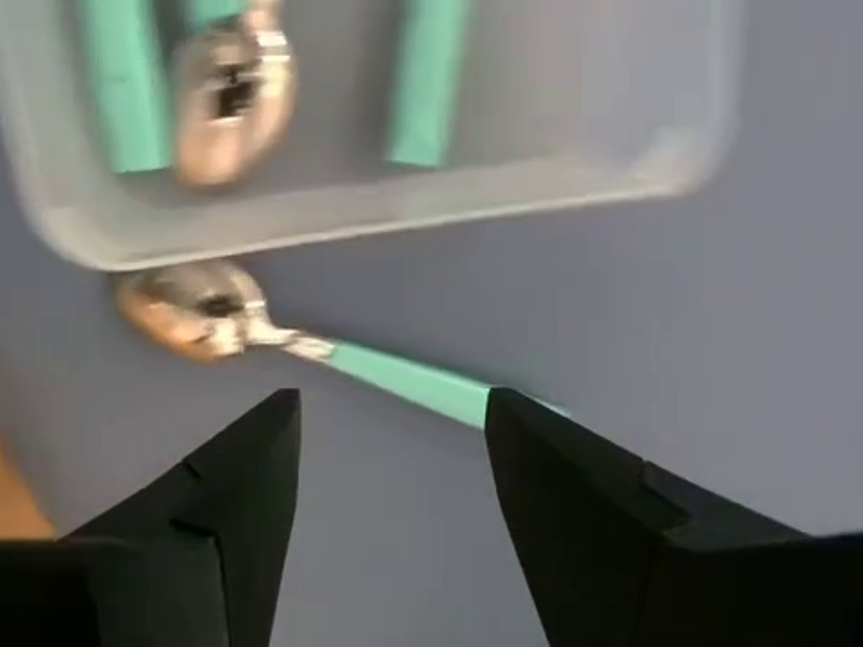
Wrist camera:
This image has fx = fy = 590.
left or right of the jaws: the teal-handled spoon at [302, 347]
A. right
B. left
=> B
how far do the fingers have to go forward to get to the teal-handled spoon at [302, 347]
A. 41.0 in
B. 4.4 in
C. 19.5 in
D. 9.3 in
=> B
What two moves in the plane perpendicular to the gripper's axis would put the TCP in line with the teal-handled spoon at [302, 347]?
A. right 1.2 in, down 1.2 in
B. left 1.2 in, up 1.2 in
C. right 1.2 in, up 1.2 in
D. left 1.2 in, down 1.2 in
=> D
